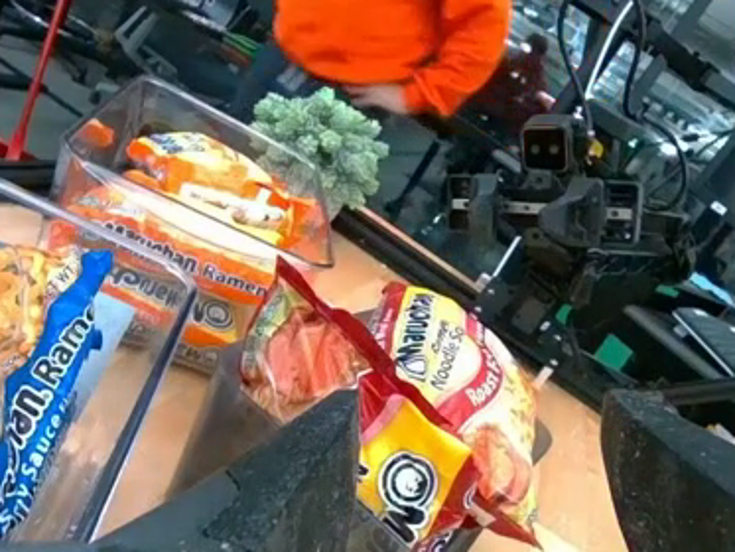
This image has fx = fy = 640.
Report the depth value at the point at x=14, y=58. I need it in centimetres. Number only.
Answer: 314.3
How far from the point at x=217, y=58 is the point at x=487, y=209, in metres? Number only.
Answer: 1.692
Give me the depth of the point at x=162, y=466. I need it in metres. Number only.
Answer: 0.327
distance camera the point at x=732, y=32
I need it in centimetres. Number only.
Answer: 312.8
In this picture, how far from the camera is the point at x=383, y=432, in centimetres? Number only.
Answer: 23.4
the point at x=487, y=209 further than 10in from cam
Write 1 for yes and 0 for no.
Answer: 1
